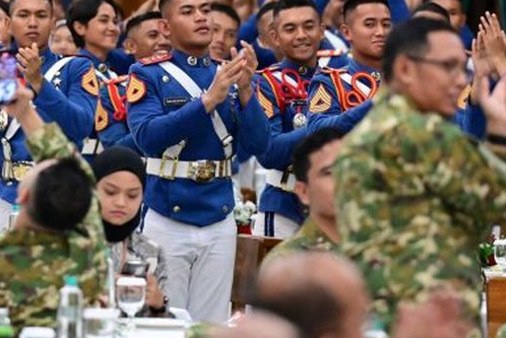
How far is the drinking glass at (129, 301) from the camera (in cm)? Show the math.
Edges: (132, 276), (132, 320)
Actual size ~ 15.0 cm
Size in the image = 320 - 276 = 44 px
Focal length ~ 3300 px
Distance from the camera = focal length * actual size / size in the image = 3300 * 15.0 / 44 = 1125.0 cm
